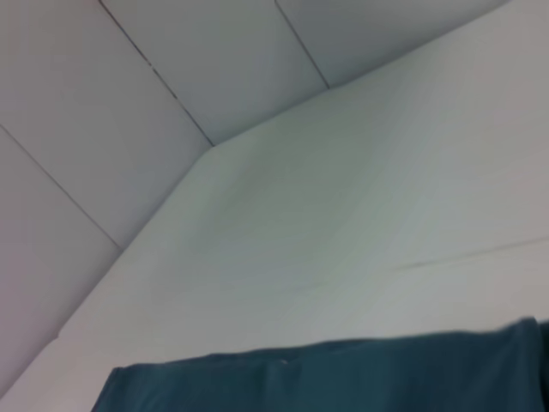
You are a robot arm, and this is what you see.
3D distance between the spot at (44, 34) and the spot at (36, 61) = 0.062 metres
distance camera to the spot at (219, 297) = 0.654 metres
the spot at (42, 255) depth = 0.971 metres
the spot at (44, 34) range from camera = 1.044 metres
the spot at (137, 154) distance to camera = 1.166 metres
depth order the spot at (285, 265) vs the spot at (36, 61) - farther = the spot at (36, 61)
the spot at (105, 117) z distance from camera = 1.121 metres
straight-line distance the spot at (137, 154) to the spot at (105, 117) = 0.103 metres
